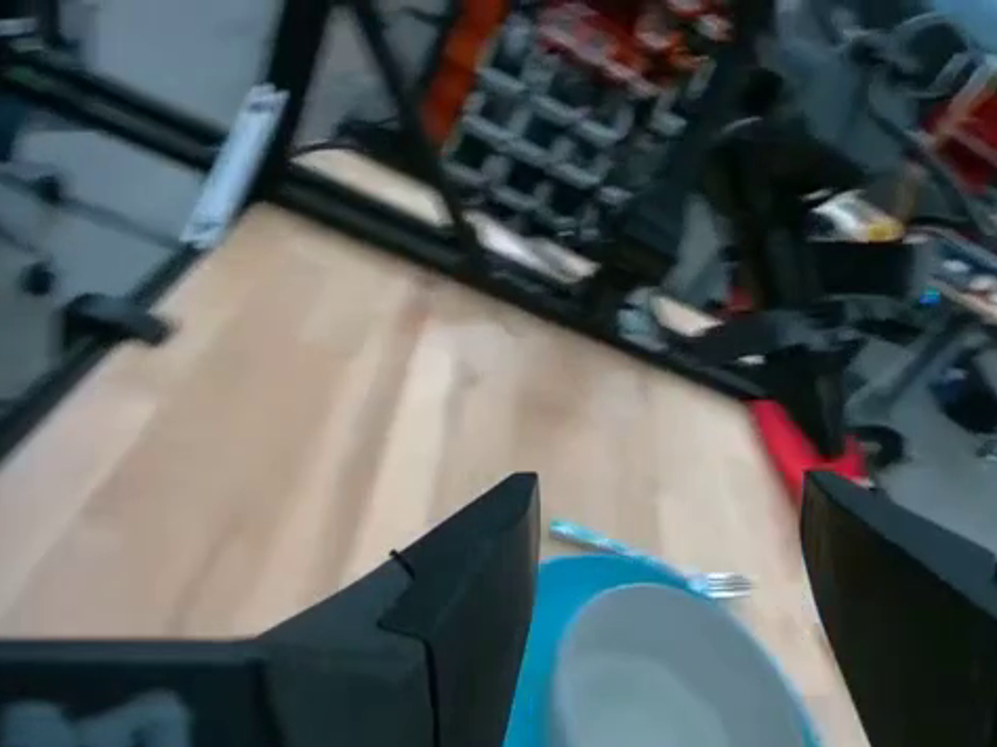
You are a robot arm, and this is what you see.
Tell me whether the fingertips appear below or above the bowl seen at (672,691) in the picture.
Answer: above
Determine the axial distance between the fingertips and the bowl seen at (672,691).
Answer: about 244 millimetres
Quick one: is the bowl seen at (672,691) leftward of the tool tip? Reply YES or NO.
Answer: NO
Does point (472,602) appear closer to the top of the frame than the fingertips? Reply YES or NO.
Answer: NO
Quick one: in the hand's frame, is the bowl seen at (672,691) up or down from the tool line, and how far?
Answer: down by 286 millimetres
